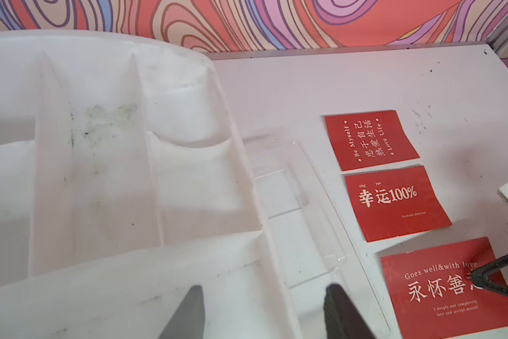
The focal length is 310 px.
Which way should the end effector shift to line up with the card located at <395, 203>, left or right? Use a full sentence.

Relative to the end effector, the card located at <395, 203> falls on the right.

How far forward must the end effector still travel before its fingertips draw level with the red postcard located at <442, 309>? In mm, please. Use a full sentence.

The gripper's remaining advance to be level with the red postcard located at <442, 309> is 196 mm.

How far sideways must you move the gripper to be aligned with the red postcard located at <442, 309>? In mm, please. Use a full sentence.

The lateral shift required before the jaws line up with the red postcard located at <442, 309> is 227 mm to the right.

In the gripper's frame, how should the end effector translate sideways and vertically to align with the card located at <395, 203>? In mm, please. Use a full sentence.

To line the gripper up with the card located at <395, 203> in its own frame, it should move 197 mm to the right and 223 mm down.

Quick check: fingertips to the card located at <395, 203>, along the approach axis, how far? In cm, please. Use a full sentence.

Depth-wise, along the approach, the card located at <395, 203> lies in front of the fingers by 30.9 cm.

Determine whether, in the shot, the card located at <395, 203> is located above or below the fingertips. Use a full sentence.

In the shot, the card located at <395, 203> is above the fingertips.

